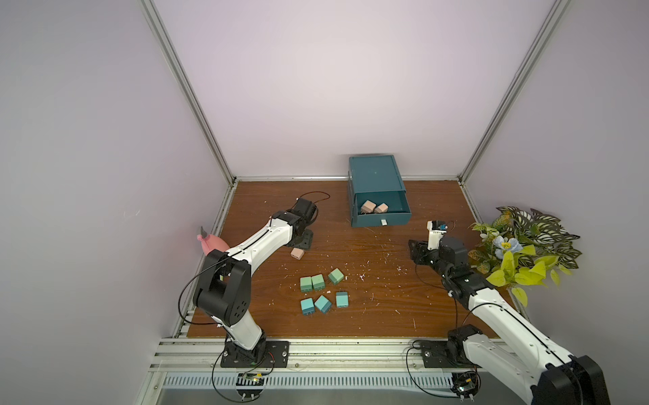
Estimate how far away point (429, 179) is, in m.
1.235
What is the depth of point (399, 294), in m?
0.870
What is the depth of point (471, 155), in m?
1.152
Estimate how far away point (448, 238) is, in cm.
66.2
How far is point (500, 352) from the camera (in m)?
0.563
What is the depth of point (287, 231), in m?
0.620
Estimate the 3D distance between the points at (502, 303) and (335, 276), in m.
0.509
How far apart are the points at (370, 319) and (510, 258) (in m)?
0.456
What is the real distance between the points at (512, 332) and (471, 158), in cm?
87.4
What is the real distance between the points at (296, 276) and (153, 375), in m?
0.498
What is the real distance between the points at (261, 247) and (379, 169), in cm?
58.5
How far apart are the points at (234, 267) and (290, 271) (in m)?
0.493
